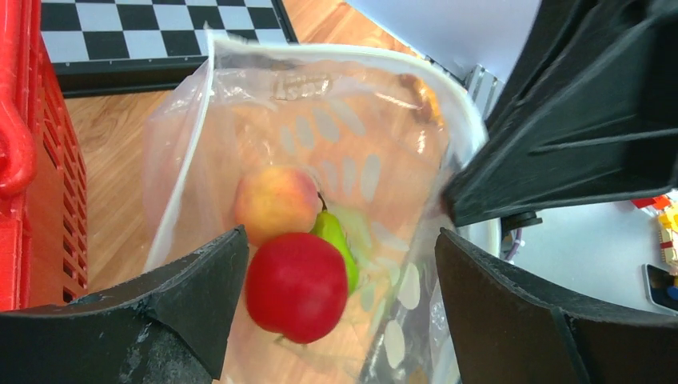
Operator: Is the red basket at (53, 215) left or right of the robot hand?
Robot: left
Operator: how far forward along the gripper's pointing direction is the red basket at (53, 215) relative to the finger tips
Robot: 28 mm
